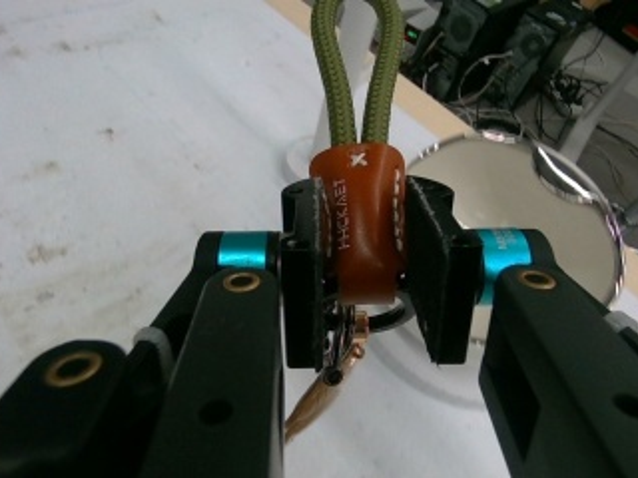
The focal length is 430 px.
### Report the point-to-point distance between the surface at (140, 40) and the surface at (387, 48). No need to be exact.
15 inches.

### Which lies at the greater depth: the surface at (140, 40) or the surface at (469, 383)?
The surface at (140, 40).

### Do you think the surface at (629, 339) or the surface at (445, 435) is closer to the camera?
The surface at (629, 339).

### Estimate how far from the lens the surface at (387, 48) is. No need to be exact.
5 inches.

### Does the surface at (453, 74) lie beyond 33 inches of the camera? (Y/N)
Y.

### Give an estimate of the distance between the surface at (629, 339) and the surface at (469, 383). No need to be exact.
8 inches.

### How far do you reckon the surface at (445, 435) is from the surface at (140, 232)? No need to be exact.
9 inches.

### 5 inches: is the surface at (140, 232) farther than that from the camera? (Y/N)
Y.

